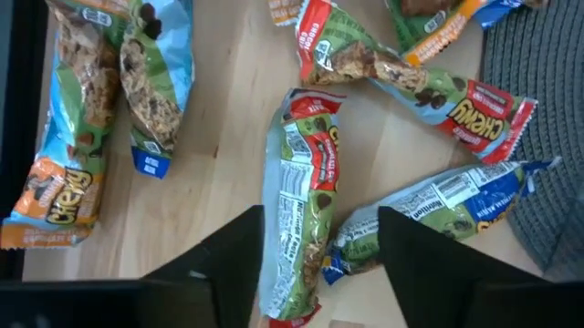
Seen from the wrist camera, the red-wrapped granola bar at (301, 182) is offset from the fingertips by 7 mm left.
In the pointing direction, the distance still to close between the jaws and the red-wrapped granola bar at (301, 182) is 40 mm.
